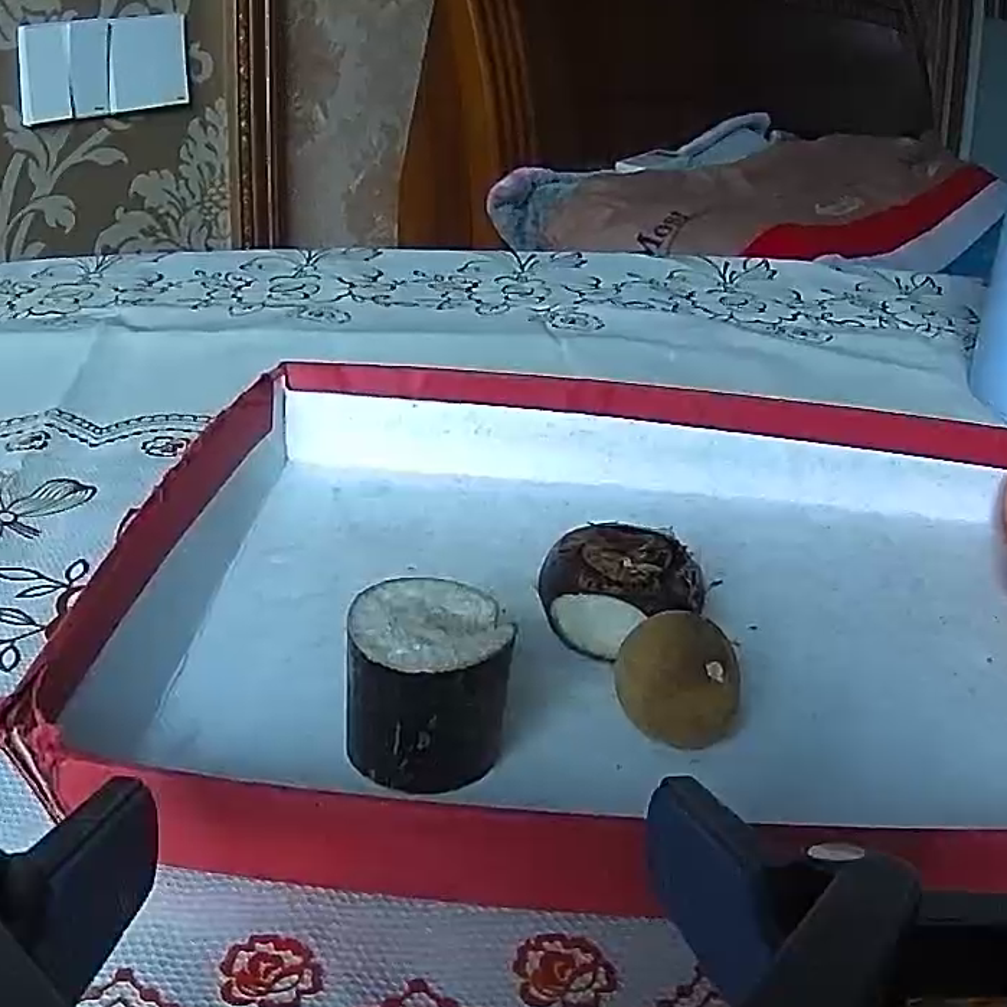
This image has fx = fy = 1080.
- Considering only horizontal position, should the brown round fruit located at column 674, row 669 be moved right or left to be centred in the frame?
- left
- Is the tray located at column 906, row 708 on the right-hand or left-hand side of the brown round fruit located at column 674, row 669 in this picture?
- right
- Does the width of the brown round fruit located at column 674, row 669 exceed 10 millimeters? Reply YES or NO.
- YES
